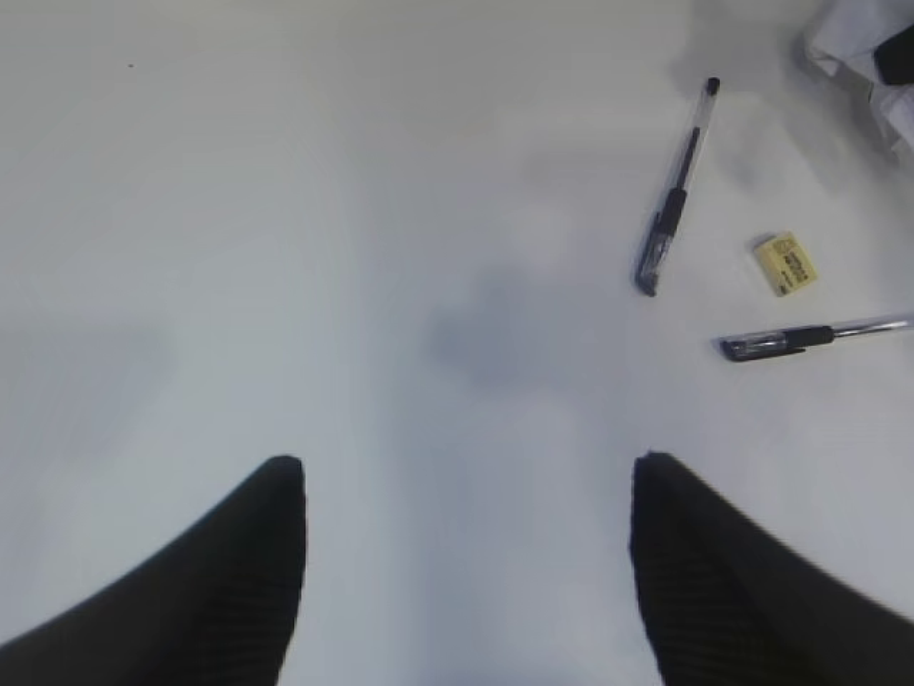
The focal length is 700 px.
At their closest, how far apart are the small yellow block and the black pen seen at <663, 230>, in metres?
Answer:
0.049m
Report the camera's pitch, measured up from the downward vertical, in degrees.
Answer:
17 deg
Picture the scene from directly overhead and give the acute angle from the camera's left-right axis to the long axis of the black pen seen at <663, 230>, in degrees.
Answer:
68 deg
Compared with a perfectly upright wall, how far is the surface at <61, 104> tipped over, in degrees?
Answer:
90 deg
